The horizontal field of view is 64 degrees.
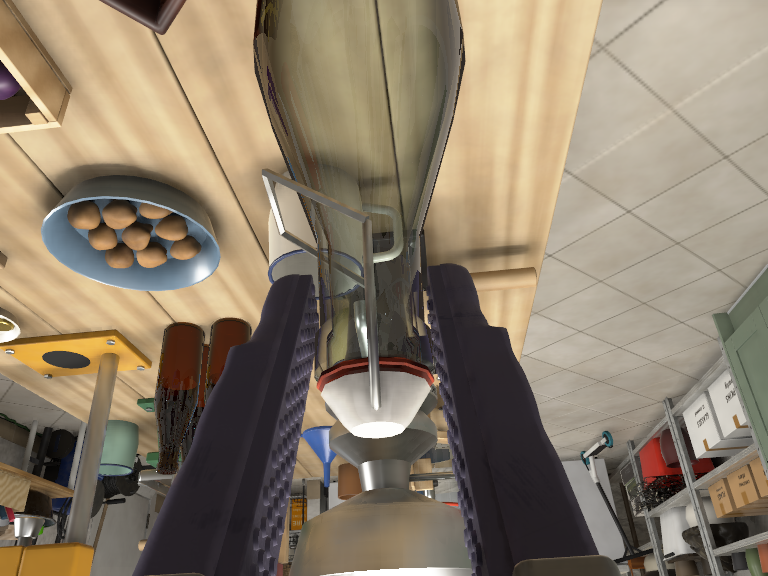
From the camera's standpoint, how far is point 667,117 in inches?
67.69

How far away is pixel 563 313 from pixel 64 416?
288.5cm

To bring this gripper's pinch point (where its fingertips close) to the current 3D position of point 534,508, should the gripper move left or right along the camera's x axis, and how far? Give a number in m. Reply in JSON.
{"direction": "right", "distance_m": 0.024}

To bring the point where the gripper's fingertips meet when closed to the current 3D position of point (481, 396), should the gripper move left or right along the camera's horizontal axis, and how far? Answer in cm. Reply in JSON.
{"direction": "right", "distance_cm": 2.0}

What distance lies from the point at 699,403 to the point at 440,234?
3275 mm

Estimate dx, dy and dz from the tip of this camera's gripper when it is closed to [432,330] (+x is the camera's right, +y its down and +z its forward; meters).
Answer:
(0.015, 0.008, -0.019)

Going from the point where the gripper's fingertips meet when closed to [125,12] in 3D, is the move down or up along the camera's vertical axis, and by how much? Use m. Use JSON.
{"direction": "up", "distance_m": 0.166}

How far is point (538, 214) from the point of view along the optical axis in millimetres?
740

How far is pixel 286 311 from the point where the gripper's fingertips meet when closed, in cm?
3.1

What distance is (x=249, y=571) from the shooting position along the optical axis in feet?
0.267

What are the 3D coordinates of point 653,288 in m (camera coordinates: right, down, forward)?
(1.144, 0.002, 2.584)

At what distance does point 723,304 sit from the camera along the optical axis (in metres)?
2.746

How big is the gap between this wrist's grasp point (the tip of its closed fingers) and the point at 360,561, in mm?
444

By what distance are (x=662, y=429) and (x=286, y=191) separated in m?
4.029

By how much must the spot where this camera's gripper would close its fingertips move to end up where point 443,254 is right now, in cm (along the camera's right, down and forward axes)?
(8.2, -4.7, 63.9)

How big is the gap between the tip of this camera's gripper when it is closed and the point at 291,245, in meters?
0.437

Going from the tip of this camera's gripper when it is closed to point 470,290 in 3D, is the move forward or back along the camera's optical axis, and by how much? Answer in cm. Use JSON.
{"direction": "back", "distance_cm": 2.0}

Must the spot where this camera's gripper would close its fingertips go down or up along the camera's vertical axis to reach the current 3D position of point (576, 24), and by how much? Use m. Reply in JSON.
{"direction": "up", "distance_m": 0.224}

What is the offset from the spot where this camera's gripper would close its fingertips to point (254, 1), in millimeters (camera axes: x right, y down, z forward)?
(-99, -228, 310)

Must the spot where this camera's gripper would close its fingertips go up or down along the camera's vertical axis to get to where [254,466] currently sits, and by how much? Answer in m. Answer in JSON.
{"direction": "down", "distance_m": 0.025}
